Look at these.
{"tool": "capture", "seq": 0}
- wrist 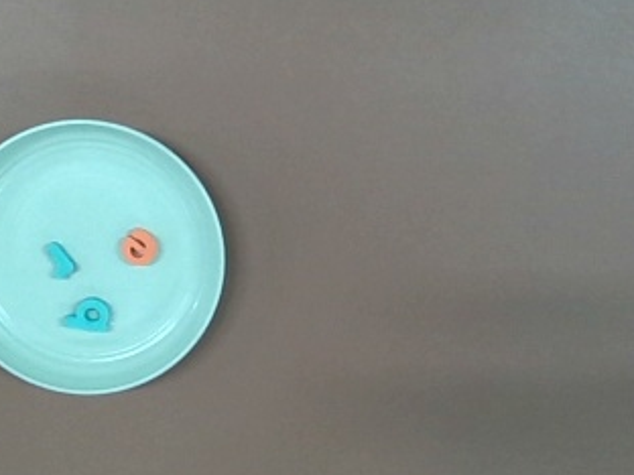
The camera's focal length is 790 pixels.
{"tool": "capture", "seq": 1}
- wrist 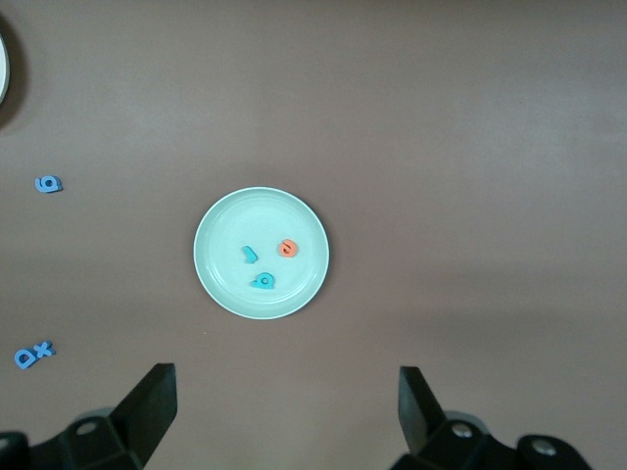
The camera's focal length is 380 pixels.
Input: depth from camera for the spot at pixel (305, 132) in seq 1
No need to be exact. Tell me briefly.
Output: I'd say 55 cm.
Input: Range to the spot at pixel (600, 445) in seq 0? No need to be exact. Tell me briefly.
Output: I'd say 64 cm.
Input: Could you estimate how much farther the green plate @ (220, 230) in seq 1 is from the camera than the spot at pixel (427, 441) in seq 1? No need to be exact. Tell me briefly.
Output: Approximately 46 cm.
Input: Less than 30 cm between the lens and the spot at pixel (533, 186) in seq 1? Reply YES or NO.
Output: NO
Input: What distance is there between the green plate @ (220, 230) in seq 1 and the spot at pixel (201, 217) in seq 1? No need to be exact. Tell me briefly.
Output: About 4 cm, straight-line.
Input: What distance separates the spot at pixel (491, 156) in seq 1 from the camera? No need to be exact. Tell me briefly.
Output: 55 cm, roughly.
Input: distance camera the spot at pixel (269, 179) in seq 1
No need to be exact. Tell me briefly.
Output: 57 cm, roughly.
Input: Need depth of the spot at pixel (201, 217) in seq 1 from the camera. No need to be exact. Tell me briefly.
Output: Looks like 58 cm.
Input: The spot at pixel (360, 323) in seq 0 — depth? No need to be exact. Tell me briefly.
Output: Roughly 60 cm.
